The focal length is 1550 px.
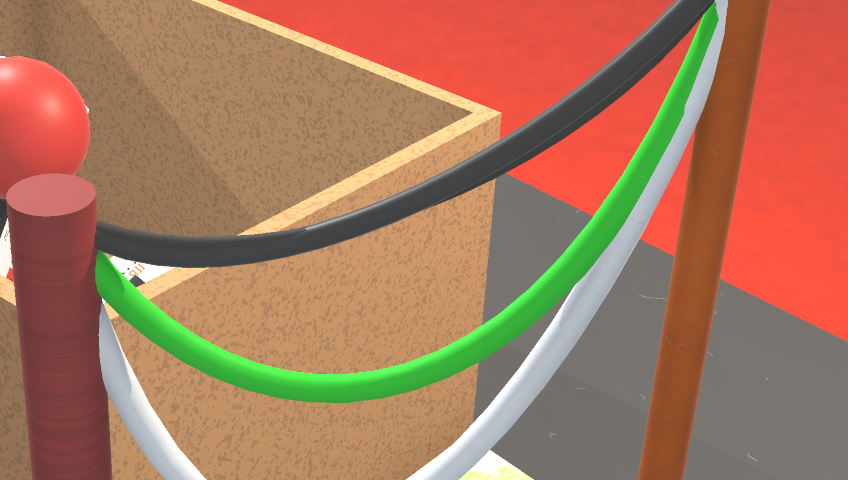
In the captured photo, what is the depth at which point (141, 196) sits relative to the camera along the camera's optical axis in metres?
1.067

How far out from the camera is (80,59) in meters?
1.053

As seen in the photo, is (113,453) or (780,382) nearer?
(113,453)

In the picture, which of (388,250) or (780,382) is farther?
(780,382)

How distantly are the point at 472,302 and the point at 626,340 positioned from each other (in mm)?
194

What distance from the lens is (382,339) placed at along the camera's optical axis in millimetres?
835

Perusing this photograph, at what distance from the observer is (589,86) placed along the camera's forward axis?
1.570 ft

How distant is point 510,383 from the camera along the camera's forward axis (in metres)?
0.537

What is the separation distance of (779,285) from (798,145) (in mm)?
557

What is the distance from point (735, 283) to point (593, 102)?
7.317 ft

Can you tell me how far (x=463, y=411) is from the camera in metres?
0.940

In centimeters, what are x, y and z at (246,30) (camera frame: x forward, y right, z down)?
(93.6, -10.7, -12.7)

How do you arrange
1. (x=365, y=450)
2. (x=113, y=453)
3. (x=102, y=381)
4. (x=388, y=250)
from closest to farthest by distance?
(x=102, y=381)
(x=113, y=453)
(x=388, y=250)
(x=365, y=450)

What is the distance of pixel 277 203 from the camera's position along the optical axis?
0.978 meters

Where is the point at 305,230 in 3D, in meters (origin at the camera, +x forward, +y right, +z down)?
(0.499, -0.038, -0.003)

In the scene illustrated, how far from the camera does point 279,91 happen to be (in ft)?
3.077

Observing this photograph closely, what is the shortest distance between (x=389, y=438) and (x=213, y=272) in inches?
8.68

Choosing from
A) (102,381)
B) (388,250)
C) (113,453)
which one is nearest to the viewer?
(102,381)

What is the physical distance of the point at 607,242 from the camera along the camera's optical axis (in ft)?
1.660

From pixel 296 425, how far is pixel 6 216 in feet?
0.771

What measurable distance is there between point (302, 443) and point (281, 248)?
1.077 feet

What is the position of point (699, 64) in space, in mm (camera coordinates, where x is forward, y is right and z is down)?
(475, 84, -54)

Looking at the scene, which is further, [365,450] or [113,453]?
[365,450]
